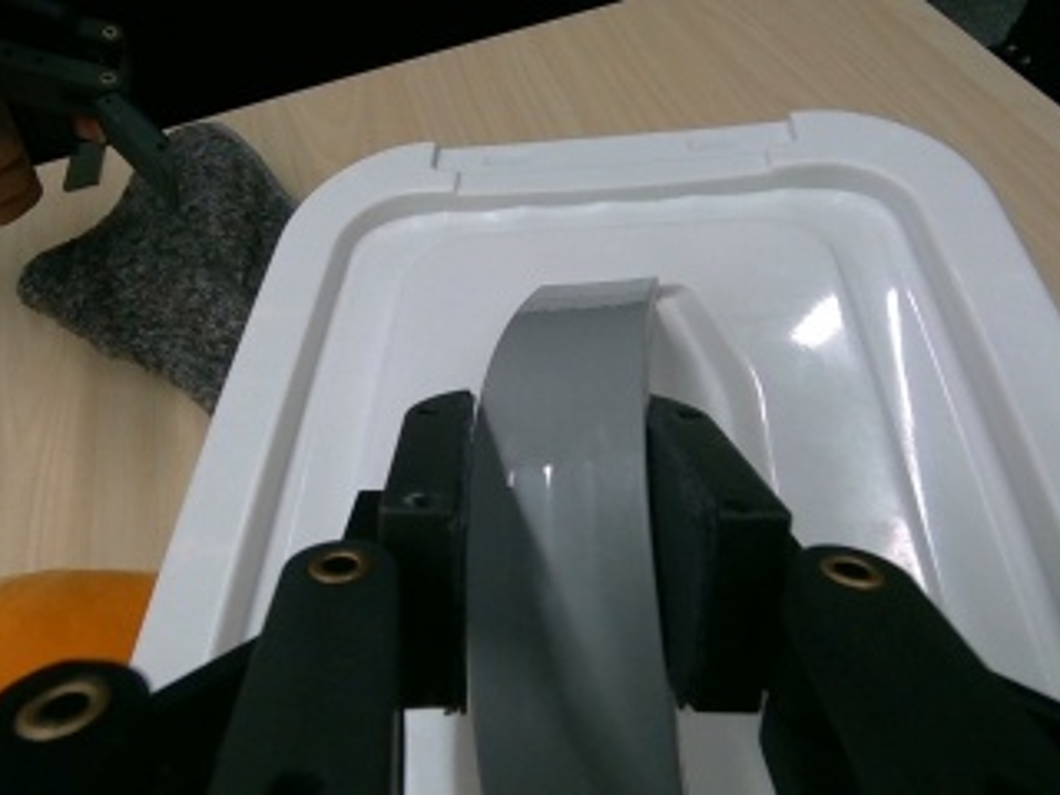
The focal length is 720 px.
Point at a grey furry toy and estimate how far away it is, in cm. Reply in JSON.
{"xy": [150, 286], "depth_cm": 32.5}
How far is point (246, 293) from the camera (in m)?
0.329
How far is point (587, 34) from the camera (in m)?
0.454
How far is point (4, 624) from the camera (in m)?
0.181
